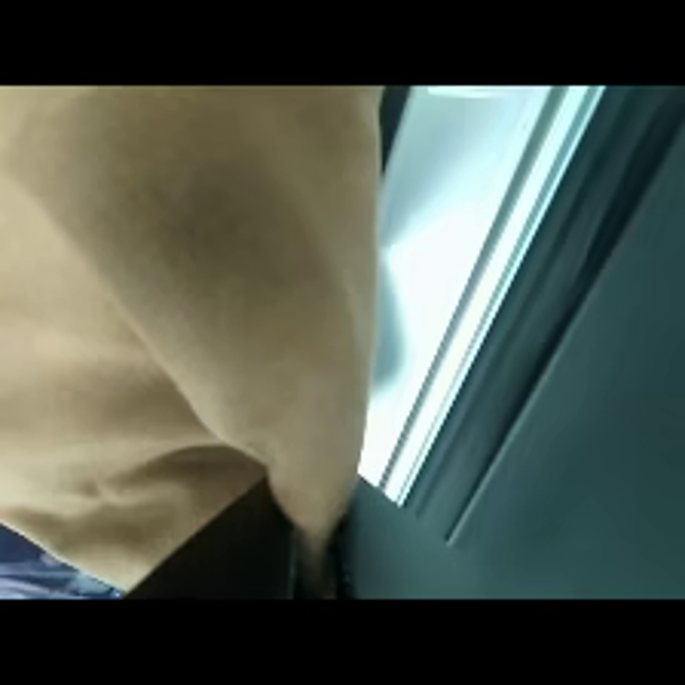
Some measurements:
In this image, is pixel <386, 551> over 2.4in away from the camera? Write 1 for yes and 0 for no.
1
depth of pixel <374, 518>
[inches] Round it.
About 5in
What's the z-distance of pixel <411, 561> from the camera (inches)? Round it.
About 4in
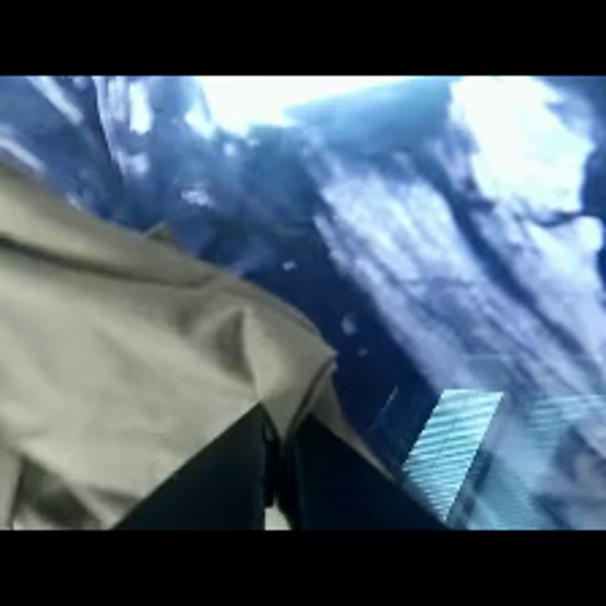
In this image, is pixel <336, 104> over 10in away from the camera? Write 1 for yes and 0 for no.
0
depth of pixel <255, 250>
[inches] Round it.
About 7in
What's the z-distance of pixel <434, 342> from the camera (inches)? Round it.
About 7in
